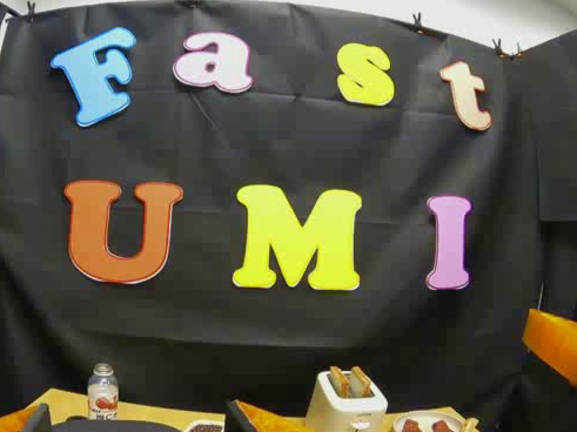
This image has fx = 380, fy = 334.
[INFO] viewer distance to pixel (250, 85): 101 centimetres
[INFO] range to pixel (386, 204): 104 centimetres
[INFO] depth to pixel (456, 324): 97 centimetres
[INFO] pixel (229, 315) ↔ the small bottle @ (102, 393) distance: 41 centimetres
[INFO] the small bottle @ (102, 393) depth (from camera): 56 centimetres
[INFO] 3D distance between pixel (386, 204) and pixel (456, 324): 44 centimetres
